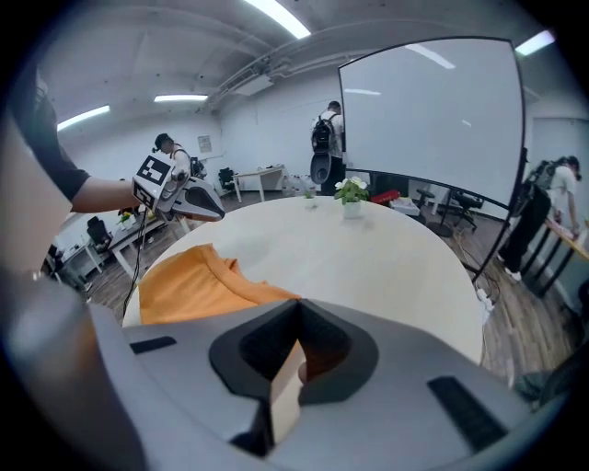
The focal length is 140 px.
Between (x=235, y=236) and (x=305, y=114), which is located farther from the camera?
(x=305, y=114)

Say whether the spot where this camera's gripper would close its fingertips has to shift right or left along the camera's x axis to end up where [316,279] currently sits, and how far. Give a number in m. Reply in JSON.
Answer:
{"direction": "right", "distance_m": 0.042}

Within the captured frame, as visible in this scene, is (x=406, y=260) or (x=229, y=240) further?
(x=229, y=240)

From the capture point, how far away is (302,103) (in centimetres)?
245.3

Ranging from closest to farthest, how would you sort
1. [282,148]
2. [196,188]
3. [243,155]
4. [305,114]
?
[196,188], [305,114], [282,148], [243,155]

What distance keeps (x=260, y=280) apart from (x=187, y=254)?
203mm

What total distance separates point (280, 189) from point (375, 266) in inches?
154.83

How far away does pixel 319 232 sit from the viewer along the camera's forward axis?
1.454ft

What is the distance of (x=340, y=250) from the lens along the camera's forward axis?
35.3 centimetres

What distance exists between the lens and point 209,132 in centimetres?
368.1

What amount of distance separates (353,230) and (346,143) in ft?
3.128

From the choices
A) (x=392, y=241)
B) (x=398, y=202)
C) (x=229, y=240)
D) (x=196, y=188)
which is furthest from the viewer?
(x=398, y=202)

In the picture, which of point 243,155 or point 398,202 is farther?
point 243,155

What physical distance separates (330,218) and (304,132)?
10.420 ft

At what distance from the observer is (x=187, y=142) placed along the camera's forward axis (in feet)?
10.501

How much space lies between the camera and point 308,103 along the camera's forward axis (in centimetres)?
239.5

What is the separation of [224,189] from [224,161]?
1132 mm

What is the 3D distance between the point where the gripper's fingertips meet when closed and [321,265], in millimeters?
217

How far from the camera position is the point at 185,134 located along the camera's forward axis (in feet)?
10.112

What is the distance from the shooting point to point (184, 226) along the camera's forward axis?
1228 mm

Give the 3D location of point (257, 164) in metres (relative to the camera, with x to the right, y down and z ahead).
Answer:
(-1.278, -2.066, 3.845)

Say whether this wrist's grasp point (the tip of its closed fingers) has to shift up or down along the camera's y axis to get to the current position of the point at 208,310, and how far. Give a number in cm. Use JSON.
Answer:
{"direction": "down", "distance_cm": 9.3}

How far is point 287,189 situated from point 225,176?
2.558m

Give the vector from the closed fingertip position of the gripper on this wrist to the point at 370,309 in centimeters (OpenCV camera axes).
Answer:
(12.9, 8.0, 9.9)

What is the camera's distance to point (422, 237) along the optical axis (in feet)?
1.132

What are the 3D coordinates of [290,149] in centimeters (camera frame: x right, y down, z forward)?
(-22.8, -206.5, 313.9)

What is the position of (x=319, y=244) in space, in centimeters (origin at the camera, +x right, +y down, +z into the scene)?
(5.7, 3.3, 38.7)
